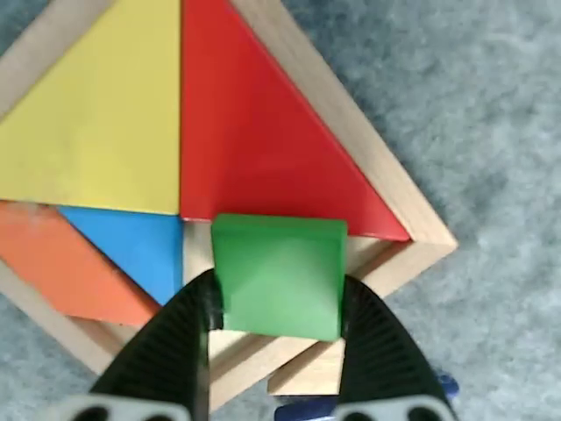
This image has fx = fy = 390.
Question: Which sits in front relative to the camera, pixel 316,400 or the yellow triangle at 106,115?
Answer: yellow triangle at 106,115

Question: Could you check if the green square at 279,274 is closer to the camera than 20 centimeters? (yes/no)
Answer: Yes.

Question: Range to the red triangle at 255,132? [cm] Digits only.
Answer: 10.7

